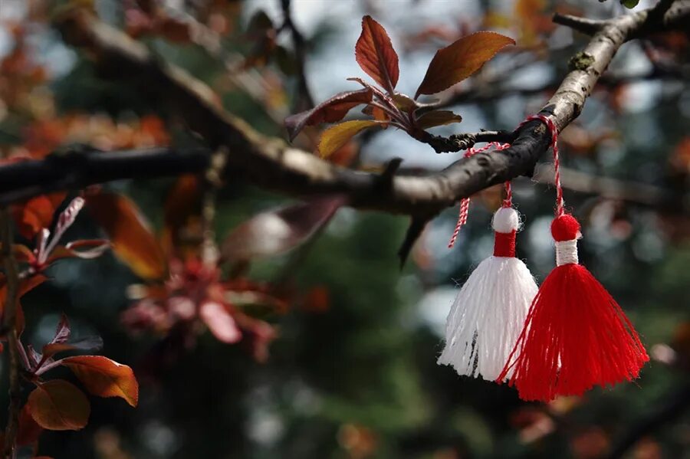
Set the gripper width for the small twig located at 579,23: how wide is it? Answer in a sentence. The small twig located at 579,23 has a width of 0.4 cm.
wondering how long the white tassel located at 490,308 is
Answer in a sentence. The actual length of the white tassel located at 490,308 is close to 5.1 cm.
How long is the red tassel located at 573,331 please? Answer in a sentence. The actual length of the red tassel located at 573,331 is close to 4.9 cm.
